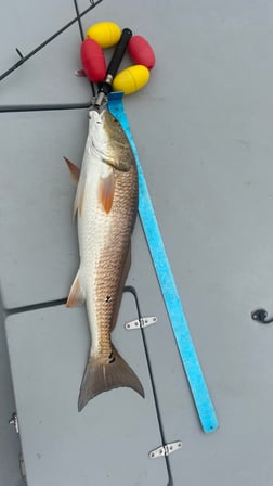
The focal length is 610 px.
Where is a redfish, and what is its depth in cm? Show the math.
Location: (104, 246)
Edge pixels: (102, 392), (104, 107)
Size in the image = √((104 − 102)² + (392 − 107)²) = 285 px
True size ≈ 69.0 cm
Distance from the camera = focal length × true size / size in the image = 610 × 69.0 / 285 = 147.7 cm
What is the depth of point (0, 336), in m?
1.70
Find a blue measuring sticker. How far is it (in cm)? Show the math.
Location: (167, 284)
Edge pixels: (115, 92), (209, 431)
Size in the image = √((209 − 115)² + (431 − 92)²) = 352 px
True size ≈ 90.5 cm
Distance from the camera = focal length × true size / size in the image = 610 × 90.5 / 352 = 156.8 cm
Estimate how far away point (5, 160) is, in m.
1.51
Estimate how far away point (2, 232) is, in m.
1.48
